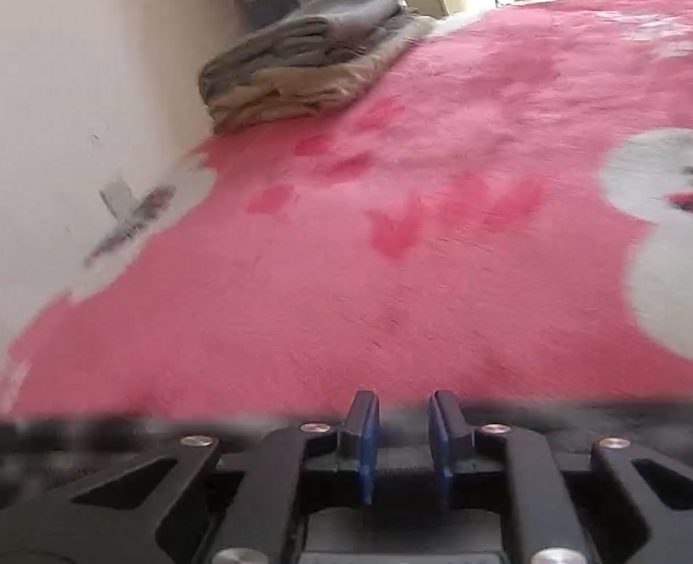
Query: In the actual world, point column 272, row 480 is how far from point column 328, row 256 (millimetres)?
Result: 255 millimetres.
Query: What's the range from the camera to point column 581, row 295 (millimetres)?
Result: 215 millimetres.
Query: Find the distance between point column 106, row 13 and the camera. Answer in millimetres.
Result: 1273 millimetres.
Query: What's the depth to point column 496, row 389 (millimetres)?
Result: 193 millimetres.
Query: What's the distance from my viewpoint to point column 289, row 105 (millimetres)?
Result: 610 millimetres.
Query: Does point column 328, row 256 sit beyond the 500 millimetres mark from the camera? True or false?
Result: False.
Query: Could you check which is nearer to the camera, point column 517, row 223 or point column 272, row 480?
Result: Point column 272, row 480.
